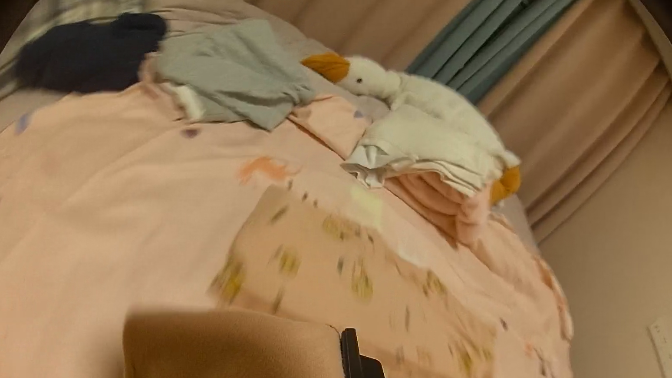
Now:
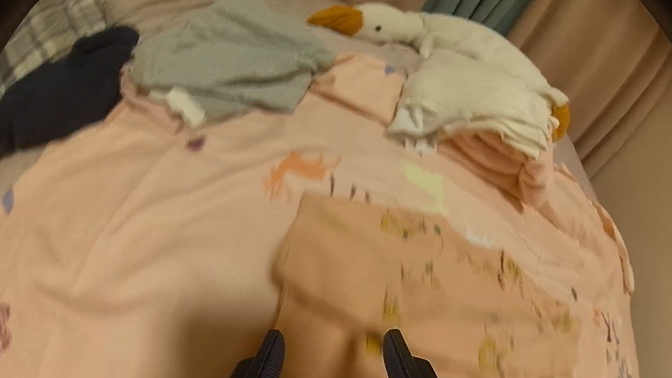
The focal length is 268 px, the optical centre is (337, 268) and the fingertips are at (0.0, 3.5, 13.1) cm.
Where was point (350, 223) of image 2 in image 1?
[299, 217]
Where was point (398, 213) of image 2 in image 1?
[339, 220]
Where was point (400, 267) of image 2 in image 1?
[334, 258]
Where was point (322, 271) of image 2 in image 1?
[269, 245]
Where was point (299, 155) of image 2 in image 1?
[269, 159]
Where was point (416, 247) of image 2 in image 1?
[350, 247]
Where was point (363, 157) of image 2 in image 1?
[319, 172]
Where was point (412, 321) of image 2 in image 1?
[338, 302]
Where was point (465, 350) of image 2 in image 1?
[385, 342]
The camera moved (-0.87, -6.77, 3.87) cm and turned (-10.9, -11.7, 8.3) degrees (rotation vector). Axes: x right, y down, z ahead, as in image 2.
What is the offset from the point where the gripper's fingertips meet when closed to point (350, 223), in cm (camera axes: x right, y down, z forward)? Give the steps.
Match in image 1: (299, 217)
Lens distortion: small
Without the rotation = (299, 217) rotated by (10.9, 11.7, -8.3) degrees = (342, 165)
Shift in y = 165 - 223 = -58 px
Pixels from centre = 165 - 268 = -103 px
Depth = (focal length * move down - pixels from centre * move ahead) / shift = (268 * (-6.77) - (-103) * 3.87) / (-58) = (-1814.36 - (-398.61)) / (-58) = -1415.75 / (-58) = 24.4 cm
Right of the camera = (x - centre x) * depth / focal length = (350 - 337) * 24.4 / 268 = 1.2 cm
Down from the camera = (y - centre y) * depth / focal length = (223 - 268) * 24.4 / 268 = -4.1 cm
Offset = (right, down, depth) - fingertips = (1.2, -4.1, 24.4) - (0.0, 3.5, 13.1) = (1.2, -7.6, 11.3) cm
If I closed now, would that point be between the fingertips? no
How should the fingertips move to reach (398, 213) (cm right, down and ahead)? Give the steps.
Match in image 1: (339, 220)
Lens distortion: small
Without the rotation = (339, 220) rotated by (10.9, 11.7, -8.3) degrees = (385, 159)
Shift in y = 159 - 213 = -54 px
Pixels from centre = 159 - 268 = -109 px
Depth = (focal length * move down - pixels from centre * move ahead) / shift = (268 * (-6.77) - (-109) * 3.87) / (-54) = (-1814.36 - (-421.83)) / (-54) = -1392.53 / (-54) = 25.8 cm
Right of the camera ≈ 6.1 cm
Down from the camera ≈ -5.4 cm
Offset = (right, down, depth) - fingertips = (6.1, -5.4, 25.8) - (0.0, 3.5, 13.1) = (6.1, -8.9, 12.7) cm
If I closed now, would that point be between the fingertips? no
